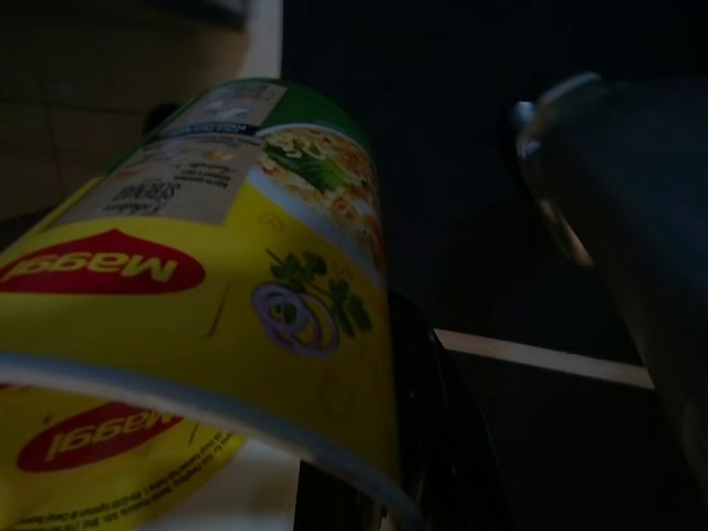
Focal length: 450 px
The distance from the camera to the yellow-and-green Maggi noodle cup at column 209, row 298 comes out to 6 centimeters.
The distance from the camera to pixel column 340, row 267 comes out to 7 centimeters.
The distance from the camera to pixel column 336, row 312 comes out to 6 centimeters.
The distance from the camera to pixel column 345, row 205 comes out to 8 centimeters.
